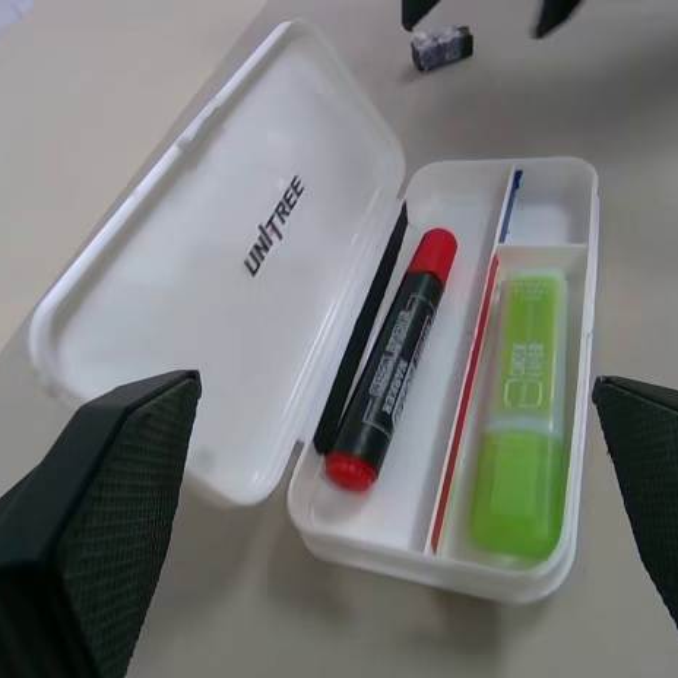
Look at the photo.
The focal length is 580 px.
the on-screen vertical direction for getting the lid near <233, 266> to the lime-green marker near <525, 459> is down
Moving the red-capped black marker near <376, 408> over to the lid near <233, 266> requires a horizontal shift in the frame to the left.
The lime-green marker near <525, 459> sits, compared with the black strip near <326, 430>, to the right in the photo.
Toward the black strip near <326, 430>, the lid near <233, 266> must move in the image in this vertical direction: down.
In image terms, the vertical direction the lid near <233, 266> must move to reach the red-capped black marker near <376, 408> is down.
